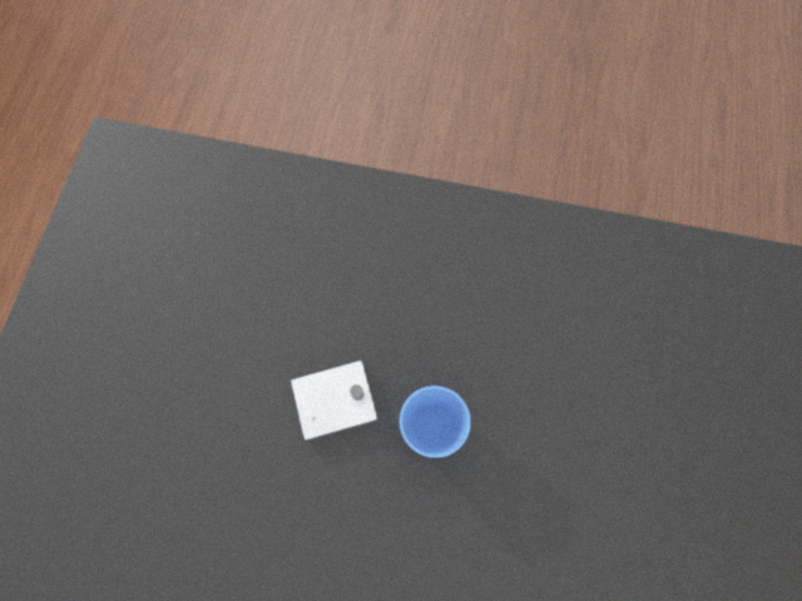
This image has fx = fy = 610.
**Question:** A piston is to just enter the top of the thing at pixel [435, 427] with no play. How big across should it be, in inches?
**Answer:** 2 in.

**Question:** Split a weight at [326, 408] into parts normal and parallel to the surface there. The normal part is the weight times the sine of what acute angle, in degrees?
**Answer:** 90°.

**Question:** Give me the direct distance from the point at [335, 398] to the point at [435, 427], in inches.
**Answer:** 4 in.

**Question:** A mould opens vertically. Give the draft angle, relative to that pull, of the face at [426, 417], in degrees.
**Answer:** 89°.

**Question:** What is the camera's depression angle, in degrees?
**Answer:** 72°.

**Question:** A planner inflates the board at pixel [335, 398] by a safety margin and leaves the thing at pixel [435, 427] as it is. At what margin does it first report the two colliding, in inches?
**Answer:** 1 in.

